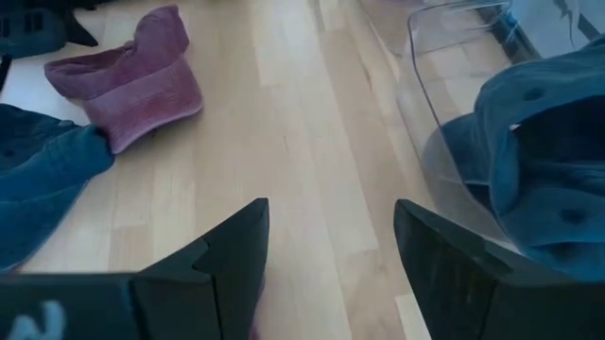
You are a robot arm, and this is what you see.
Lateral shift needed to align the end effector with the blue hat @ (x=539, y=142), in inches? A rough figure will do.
right by 6 inches
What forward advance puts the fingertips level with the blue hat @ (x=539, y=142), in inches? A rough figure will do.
5 inches
